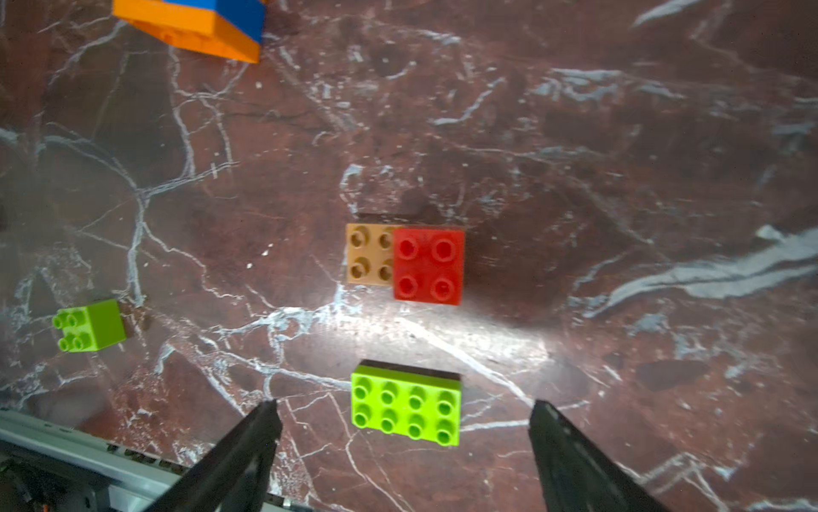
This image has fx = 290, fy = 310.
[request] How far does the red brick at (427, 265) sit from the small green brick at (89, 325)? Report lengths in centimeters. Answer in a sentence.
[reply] The distance from the small green brick at (89, 325) to the red brick at (427, 265) is 25.5 centimeters.
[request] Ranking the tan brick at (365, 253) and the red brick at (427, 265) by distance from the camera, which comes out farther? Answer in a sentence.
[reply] Between the tan brick at (365, 253) and the red brick at (427, 265), the object deeper in the scene is the tan brick.
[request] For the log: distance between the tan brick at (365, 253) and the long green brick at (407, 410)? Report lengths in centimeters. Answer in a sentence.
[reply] Going straight from the tan brick at (365, 253) to the long green brick at (407, 410) covers 8.8 centimeters.
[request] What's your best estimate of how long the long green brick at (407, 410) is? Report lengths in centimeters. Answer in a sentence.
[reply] Tip to tip, the long green brick at (407, 410) measures about 6.2 centimeters.
